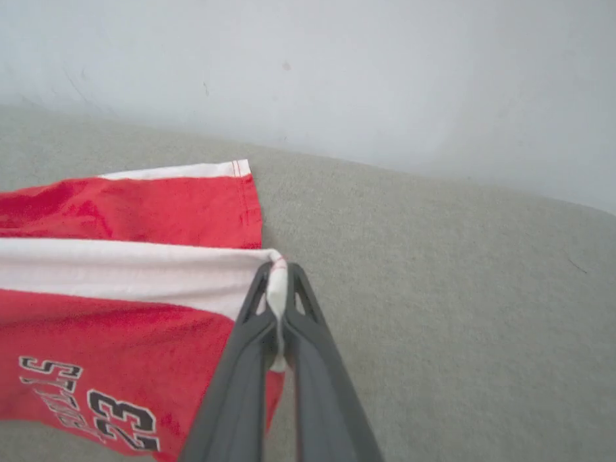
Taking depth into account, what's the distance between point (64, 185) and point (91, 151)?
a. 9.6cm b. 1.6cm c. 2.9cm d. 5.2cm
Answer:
a.
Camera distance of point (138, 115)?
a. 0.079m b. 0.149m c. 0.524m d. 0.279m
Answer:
c.
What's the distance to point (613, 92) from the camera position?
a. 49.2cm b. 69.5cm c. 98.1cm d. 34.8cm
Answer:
d.
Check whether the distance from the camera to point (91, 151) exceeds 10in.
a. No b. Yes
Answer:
b.
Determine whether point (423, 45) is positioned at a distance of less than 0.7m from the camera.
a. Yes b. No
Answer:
a.
